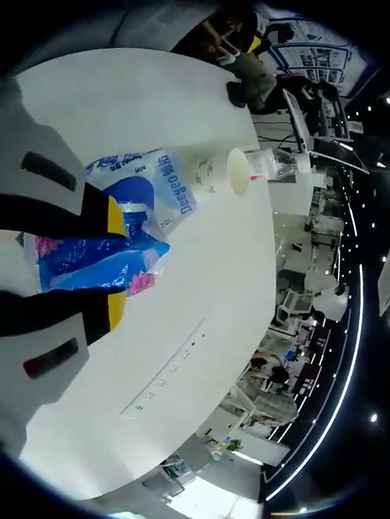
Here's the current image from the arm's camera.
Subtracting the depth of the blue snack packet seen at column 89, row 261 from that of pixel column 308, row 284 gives 282.1 centimeters.
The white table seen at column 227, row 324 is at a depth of 45.1 centimeters.
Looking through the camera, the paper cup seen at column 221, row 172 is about 20.3 centimeters away.
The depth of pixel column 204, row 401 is 47.9 centimeters.
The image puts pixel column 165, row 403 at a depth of 31.3 centimeters.
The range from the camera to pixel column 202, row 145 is 26.0 centimeters.
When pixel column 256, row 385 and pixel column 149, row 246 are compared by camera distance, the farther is pixel column 256, row 385.
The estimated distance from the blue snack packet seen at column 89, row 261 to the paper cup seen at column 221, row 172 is 18.7 centimeters.
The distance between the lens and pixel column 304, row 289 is 290.9 centimeters.
